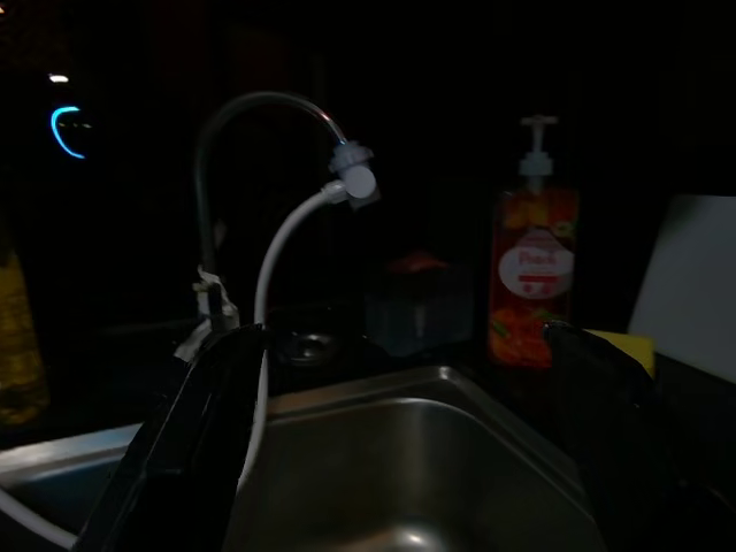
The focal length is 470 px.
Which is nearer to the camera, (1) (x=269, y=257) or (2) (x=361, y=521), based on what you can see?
(1) (x=269, y=257)

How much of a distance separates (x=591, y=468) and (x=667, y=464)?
0.02 m

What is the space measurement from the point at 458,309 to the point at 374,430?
0.18 m

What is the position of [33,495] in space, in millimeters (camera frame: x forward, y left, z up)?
(407, 290, -201)

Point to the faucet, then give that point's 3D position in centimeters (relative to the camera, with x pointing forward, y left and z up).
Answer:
[263, 99], at (41.7, 9.1, 14.9)

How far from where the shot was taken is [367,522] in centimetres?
53.0

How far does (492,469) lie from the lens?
448mm

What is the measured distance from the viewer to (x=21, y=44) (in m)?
0.43

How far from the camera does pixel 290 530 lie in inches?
19.83

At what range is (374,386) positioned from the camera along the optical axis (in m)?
0.53

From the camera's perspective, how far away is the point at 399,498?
0.53 metres

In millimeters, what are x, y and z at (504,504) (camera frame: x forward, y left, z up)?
(432, -129, -223)

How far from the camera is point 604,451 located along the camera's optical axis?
0.08 m

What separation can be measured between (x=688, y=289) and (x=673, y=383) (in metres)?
0.12

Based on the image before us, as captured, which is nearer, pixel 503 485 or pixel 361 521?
pixel 503 485

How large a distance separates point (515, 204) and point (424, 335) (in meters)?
0.19

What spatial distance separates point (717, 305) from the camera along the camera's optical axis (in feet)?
1.61
